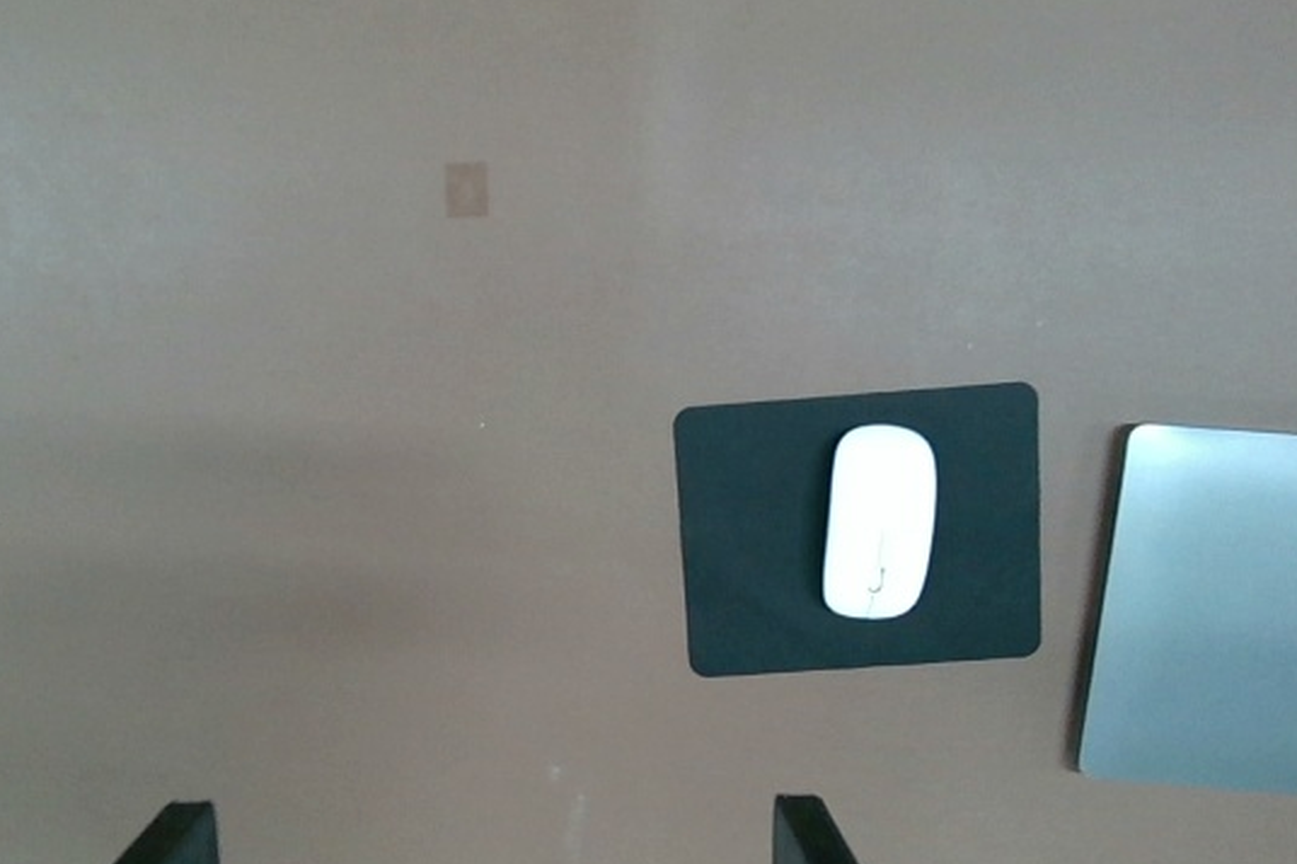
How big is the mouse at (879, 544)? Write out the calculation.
Real size ≈ 11.2 cm
Edges: (873, 617), (889, 424)
Size in pixels = √((889 − 873)² + (617 − 424)²) = 194 px
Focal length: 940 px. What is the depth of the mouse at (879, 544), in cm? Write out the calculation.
Depth = focal length × real size ÷ size in pixels = 940 × 11.2 ÷ 194 = 54.3 cm
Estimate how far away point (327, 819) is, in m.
0.595
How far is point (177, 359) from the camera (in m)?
0.552
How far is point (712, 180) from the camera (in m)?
0.522
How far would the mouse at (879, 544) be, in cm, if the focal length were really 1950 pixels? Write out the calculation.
Depth = focal length × real size ÷ size in pixels = 1950 × 11.2 ÷ 194 = 112.6 cm
